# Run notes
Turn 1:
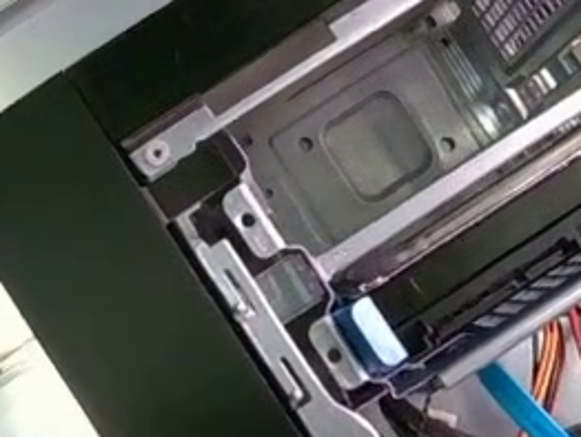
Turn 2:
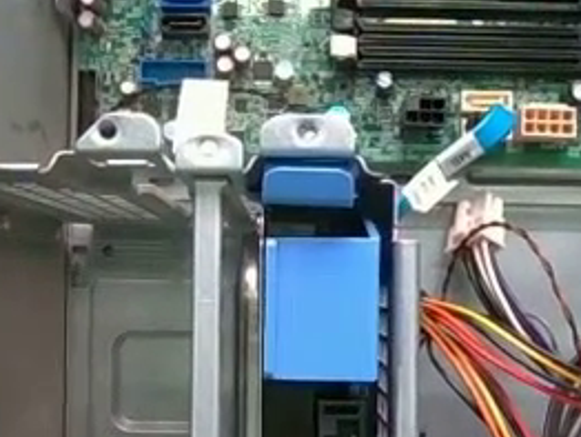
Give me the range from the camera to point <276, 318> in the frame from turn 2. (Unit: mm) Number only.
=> 158
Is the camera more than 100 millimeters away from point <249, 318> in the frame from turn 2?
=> yes
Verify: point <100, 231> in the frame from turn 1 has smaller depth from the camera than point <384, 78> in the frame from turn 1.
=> yes
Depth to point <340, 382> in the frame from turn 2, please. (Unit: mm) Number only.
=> 162
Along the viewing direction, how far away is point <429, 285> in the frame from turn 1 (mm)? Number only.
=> 201
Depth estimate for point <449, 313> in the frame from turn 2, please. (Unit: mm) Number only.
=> 258
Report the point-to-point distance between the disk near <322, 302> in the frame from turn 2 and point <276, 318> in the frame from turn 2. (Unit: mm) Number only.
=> 9
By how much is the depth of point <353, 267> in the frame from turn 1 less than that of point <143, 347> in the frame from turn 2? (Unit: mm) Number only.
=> 107
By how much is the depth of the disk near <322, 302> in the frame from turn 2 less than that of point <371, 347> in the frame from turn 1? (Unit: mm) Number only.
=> 31
